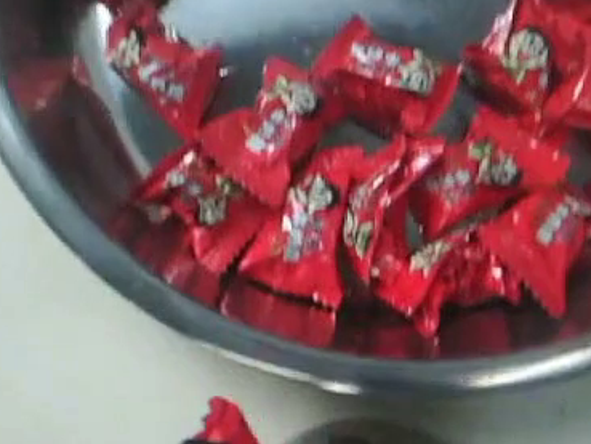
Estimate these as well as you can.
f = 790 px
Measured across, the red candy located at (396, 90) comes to 21 millimeters.
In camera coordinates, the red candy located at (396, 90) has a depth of 203 millimeters.
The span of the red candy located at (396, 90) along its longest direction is 36 millimeters.
